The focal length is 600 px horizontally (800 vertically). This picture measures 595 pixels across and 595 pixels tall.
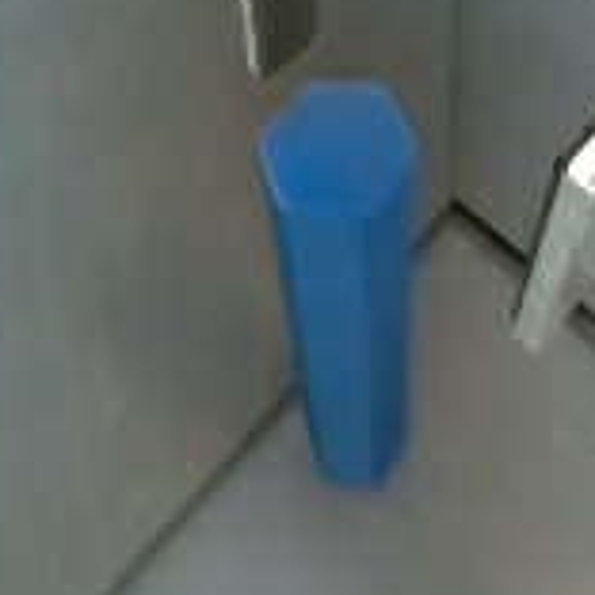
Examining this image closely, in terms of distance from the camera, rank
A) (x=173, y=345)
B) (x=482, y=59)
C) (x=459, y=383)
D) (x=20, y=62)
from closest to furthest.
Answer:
(x=20, y=62) → (x=173, y=345) → (x=459, y=383) → (x=482, y=59)

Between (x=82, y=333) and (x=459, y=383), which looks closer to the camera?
(x=82, y=333)

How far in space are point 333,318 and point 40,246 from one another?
5.36 inches

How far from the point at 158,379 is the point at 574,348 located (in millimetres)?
215

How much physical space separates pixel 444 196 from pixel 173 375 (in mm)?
178

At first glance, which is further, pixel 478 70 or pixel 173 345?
pixel 478 70

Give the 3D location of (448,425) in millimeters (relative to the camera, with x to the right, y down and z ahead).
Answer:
(77, 49, 301)

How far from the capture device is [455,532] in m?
0.276

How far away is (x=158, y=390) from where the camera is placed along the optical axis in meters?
0.285

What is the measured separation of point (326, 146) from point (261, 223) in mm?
123

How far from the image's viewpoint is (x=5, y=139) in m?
0.257

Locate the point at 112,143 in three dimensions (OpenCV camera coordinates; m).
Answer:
(-0.082, -0.052, 0.275)

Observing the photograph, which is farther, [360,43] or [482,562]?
[360,43]

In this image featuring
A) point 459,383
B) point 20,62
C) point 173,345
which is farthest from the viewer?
point 459,383

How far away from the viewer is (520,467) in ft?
0.935

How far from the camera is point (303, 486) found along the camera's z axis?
296 mm

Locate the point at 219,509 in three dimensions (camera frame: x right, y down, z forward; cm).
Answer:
(-3.7, 7.7, 29.7)

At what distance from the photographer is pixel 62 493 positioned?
0.269 metres

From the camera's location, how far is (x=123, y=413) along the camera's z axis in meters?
0.279

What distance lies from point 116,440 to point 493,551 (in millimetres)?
176

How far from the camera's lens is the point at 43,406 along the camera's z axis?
26.5cm

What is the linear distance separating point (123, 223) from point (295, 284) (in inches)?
4.44

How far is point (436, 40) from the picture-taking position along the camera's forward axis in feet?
1.133
